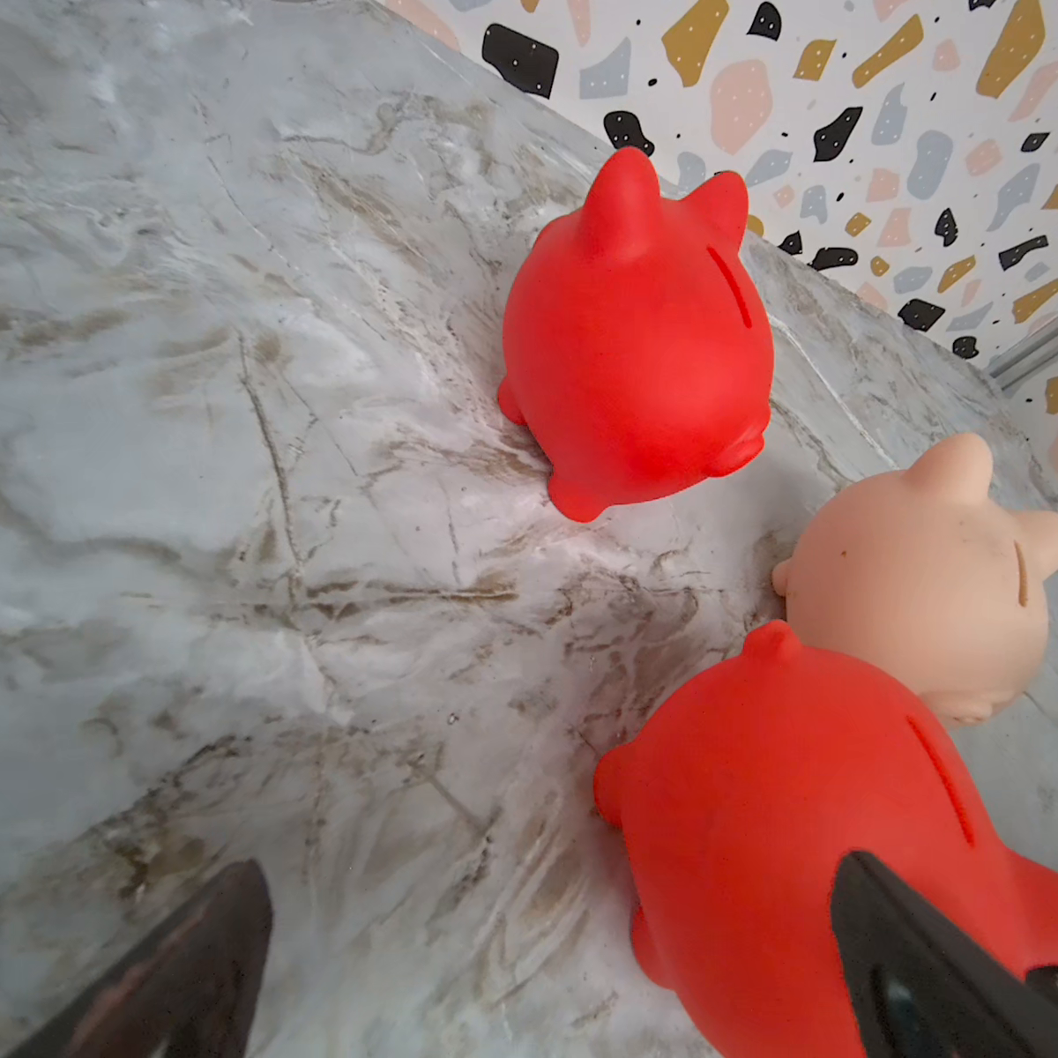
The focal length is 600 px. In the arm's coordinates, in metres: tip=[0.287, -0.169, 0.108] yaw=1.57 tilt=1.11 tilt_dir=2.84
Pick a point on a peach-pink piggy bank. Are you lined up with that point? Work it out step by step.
Peach-pink piggy bank: pixel (913, 575)
Spot straight below the gripper: (376, 915)
Gap right in the picture ≈ 0.177 m
Gap up in the picture ≈ 0.111 m
Picture right, in the arm's axes = (cos(yaw), sin(yaw)) = (cos(1.57), sin(1.57)) = (0.001, 1.000)
Picture up, in the arm's axes = (-sin(yaw), cos(yaw)) = (-1.000, 0.001)
Move = gap right × picture right + gap up × picture up = 0.177 × (0.001, 1.000) + 0.111 × (-1.000, 0.001) = (-0.111, 0.177) m
New position = tip + move = (0.287, -0.169) + (-0.111, 0.177) = (0.176, 0.008) m
Distance to move = √((-0.111)² + 0.177²) = 0.209 m
Lined up (within 0.02 m)? 0.209 ≥ 0.02, so no
